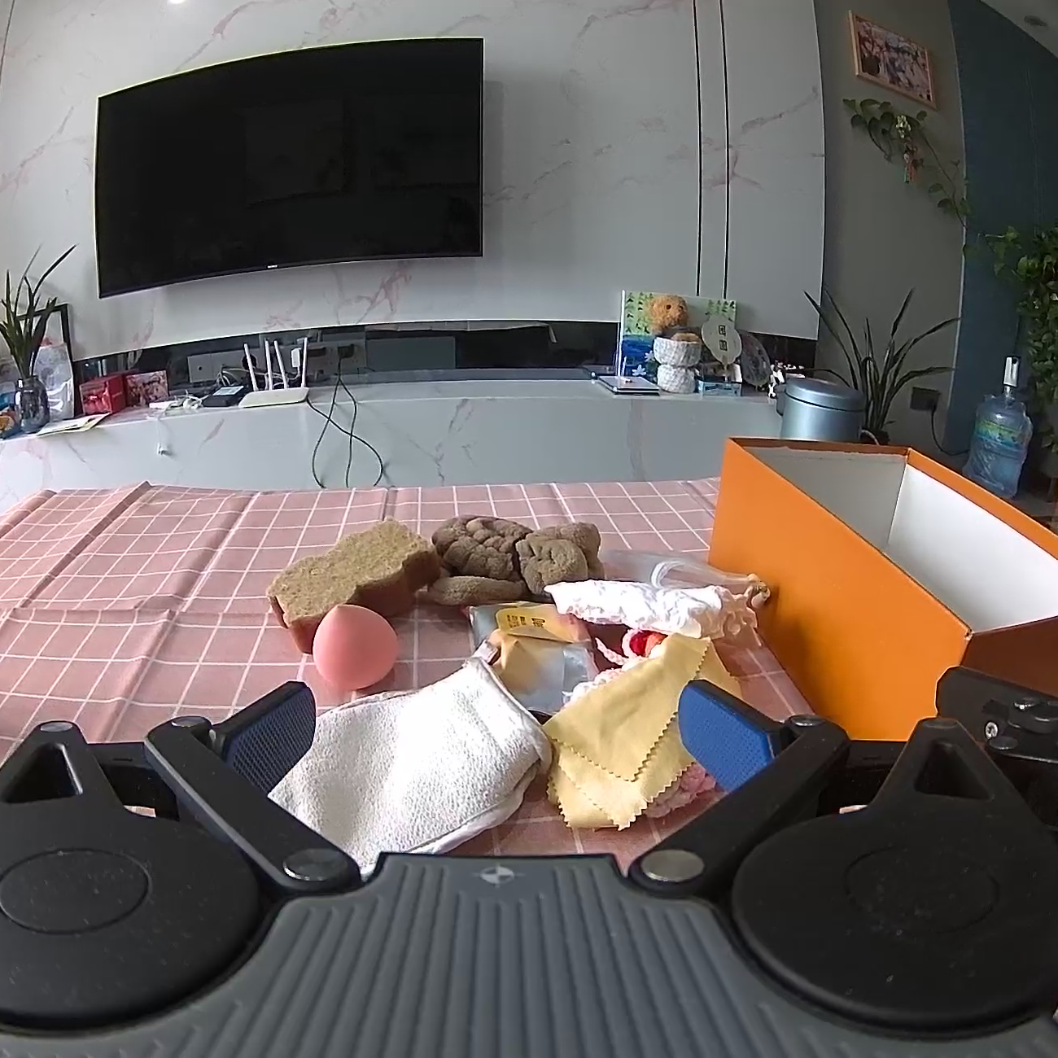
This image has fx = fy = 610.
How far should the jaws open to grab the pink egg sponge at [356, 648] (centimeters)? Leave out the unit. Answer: 5.5
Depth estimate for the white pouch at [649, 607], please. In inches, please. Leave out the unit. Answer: 13.2
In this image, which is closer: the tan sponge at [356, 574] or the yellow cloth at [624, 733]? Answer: yellow cloth
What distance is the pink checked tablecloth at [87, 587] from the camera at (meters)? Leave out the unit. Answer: 0.477
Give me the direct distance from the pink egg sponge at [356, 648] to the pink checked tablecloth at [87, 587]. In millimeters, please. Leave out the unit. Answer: 323
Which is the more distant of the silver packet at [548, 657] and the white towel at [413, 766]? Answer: silver packet
